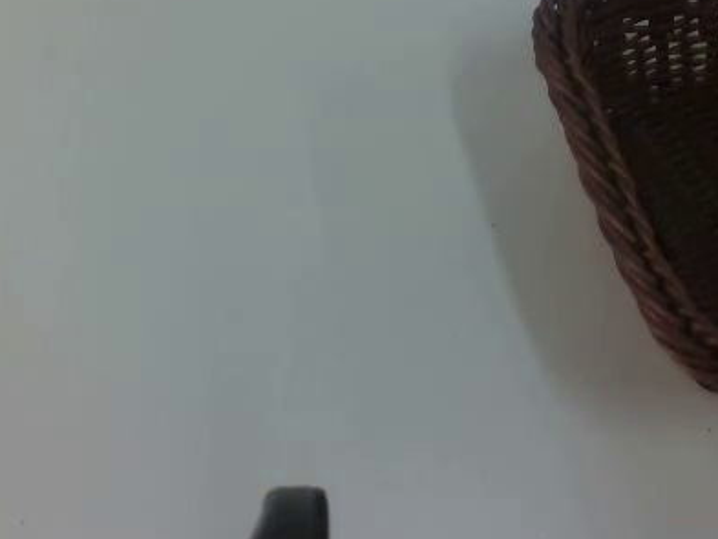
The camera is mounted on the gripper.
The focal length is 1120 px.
The range from the camera to point 114,243 is four hundred sixty-nine millimetres.
The 3D distance between point 399,349 and point 114,243 comes to one hundred twenty-nine millimetres.
In this photo, of point 676,490 and point 302,192, the more distant one is point 302,192.
A string stretched from point 676,490 to point 298,19 would measure two hundred seventy-five millimetres.
Of point 298,19 and point 419,382, the one farther from the camera is point 298,19.
The z-distance from the camera to point 225,190 is four hundred eighty-five millimetres.
The real-world distance between point 419,382 and point 302,192 is approximately one hundred two millimetres.
